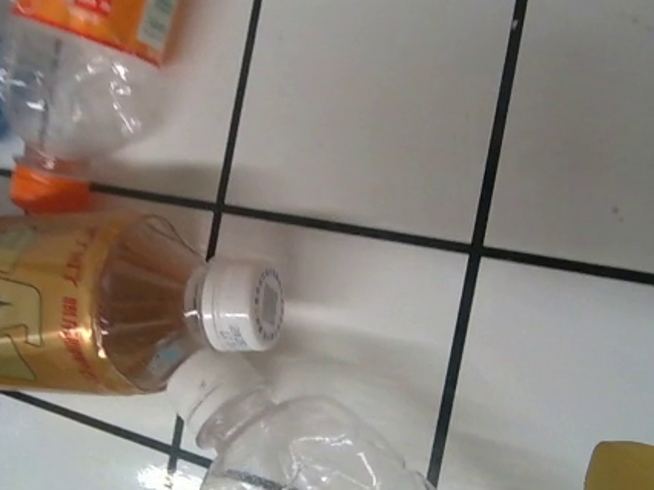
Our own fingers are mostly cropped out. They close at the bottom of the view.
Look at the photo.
In the left-right direction, how far is the white cap near <240, 307> from the fingers? Answer: left 12 millimetres
Tell me whether the jaws would still fall short of the bottle near <80, 79> once pushed 260 millimetres along their axis. Answer: nope
How far must the end effector travel sideways and vertically to aim directly at the bottle near <80, 79>? Answer: left 74 millimetres / up 30 millimetres
How far away along the pointing direction is the white cap near <240, 307> from the gripper fingertips? Answer: 90 millimetres
